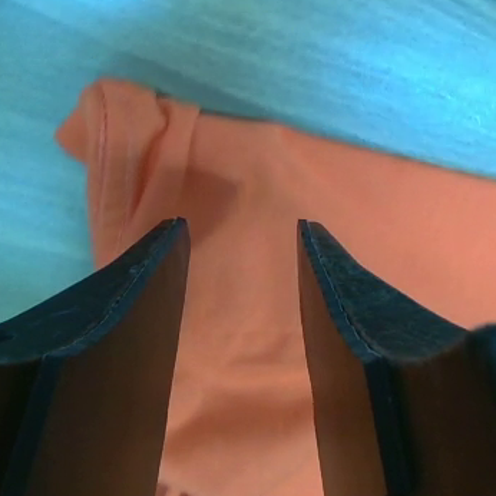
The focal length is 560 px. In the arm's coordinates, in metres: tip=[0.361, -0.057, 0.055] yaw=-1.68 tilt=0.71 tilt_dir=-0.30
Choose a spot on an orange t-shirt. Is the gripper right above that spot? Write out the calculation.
Orange t-shirt: pixel (483, 251)
Where the gripper would land: (228, 198)
Gap right in the picture ≈ 0.095 m
Gap up in the picture ≈ -0.026 m
Picture right, in the arm's axes = (cos(yaw), sin(yaw)) = (cos(-1.68), sin(-1.68)) = (-0.109, -0.994)
Picture up, in the arm's axes = (-sin(yaw), cos(yaw)) = (0.994, -0.109)
Move = gap right × picture right + gap up × picture up = 0.095 × (-0.109, -0.994) + (-0.026) × (0.994, -0.109) = (-0.036, -0.092) m
New position = tip + move = (0.361, -0.057) + (-0.036, -0.092) = (0.325, -0.149) m
Length of the move = √((-0.036)² + (-0.092)²) = 0.099 m
Lined up (within 0.02 m)? 0.099 ≥ 0.02, so no
